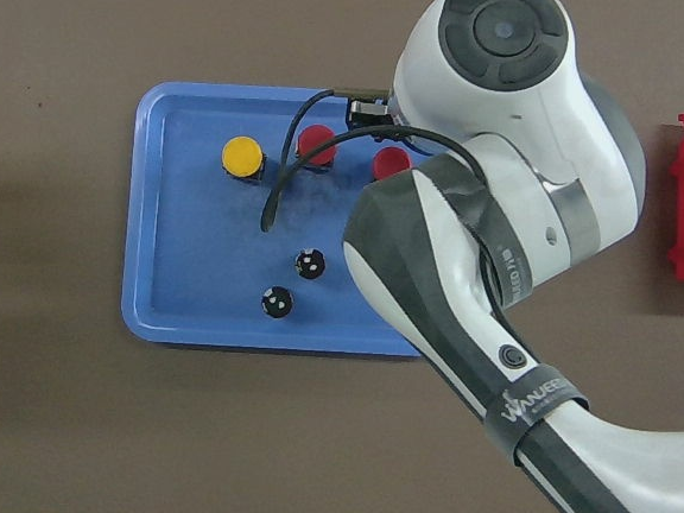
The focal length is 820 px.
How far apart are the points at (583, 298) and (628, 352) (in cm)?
7.1
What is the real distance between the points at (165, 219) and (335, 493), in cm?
32.6
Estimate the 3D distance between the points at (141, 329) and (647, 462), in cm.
54.7
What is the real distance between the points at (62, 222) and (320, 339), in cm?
29.4
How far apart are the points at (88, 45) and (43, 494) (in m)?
0.463
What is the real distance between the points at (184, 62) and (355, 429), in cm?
42.3
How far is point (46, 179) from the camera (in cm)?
85.4
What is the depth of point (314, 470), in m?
0.821
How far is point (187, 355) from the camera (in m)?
0.837
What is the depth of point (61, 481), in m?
0.818
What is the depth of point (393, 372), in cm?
83.7
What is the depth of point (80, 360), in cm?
83.9
